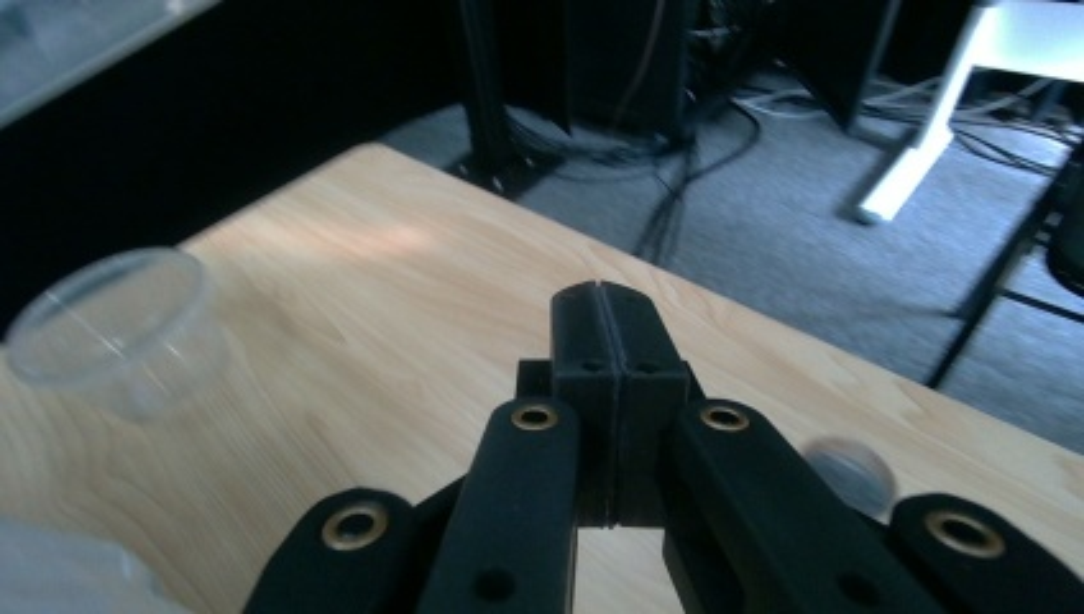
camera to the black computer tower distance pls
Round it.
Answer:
about 1.46 m
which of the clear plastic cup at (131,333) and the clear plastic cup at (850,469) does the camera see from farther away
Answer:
the clear plastic cup at (131,333)
